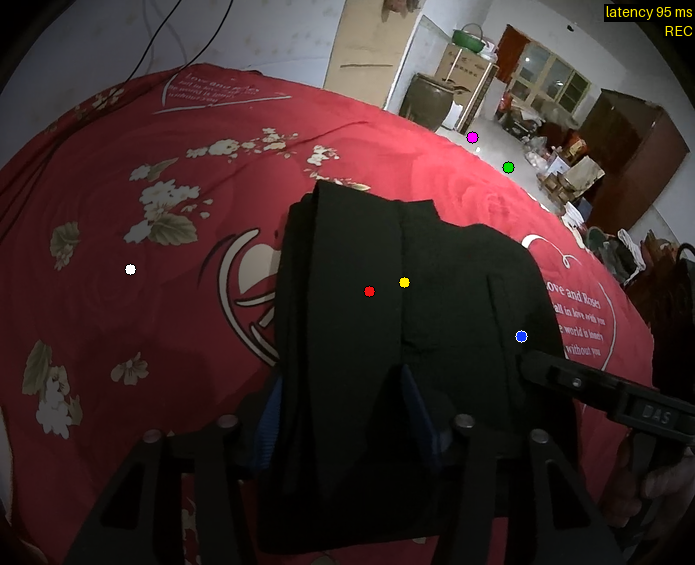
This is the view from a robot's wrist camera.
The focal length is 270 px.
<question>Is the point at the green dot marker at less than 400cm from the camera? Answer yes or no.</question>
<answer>Yes</answer>
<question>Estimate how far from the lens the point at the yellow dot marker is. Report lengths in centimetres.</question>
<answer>Roughly 14.2cm</answer>
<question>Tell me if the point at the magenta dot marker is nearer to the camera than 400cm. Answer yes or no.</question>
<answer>Yes</answer>
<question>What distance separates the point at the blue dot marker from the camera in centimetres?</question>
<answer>Roughly 13.9cm</answer>
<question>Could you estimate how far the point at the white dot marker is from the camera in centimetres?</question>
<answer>Roughly 12.8cm</answer>
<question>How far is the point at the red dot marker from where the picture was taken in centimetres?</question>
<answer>Roughly 12.4cm</answer>
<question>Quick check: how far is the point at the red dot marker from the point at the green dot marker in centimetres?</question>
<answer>Roughly 282.9cm</answer>
